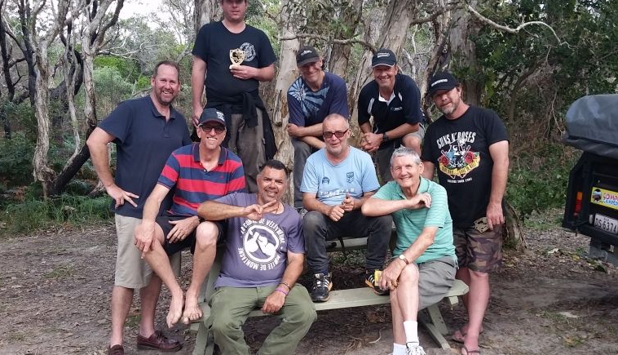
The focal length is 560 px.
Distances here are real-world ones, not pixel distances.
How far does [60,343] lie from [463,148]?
3645mm

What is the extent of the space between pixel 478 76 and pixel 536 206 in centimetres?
156

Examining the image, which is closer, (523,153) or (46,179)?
(523,153)

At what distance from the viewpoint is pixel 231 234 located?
403cm

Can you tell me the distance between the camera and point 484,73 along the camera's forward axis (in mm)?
6180

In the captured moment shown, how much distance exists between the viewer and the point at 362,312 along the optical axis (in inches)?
201

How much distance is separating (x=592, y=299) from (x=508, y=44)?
8.76 feet

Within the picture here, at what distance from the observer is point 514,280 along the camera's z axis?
5.96m

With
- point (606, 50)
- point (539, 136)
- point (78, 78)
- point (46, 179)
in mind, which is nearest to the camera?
point (606, 50)

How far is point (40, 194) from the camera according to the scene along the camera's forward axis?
36.0 ft

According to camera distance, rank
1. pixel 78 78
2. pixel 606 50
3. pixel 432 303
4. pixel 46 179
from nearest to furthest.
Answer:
pixel 432 303
pixel 606 50
pixel 46 179
pixel 78 78

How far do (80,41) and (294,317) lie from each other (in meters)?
11.9

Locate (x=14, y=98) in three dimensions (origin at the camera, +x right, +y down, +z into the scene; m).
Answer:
(-7.68, -2.06, 14.70)

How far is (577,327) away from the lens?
4579 millimetres

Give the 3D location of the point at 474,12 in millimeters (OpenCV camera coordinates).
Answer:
(1395, -1390, 4719)

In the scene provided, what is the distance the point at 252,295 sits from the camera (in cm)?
383

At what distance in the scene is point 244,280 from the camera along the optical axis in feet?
12.9

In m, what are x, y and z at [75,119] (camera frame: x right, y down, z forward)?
(-4.63, -1.15, 11.16)

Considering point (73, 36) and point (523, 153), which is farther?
point (73, 36)

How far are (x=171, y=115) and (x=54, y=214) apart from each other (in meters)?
7.10

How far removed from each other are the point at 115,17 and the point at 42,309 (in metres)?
7.77

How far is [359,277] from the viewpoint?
599 centimetres
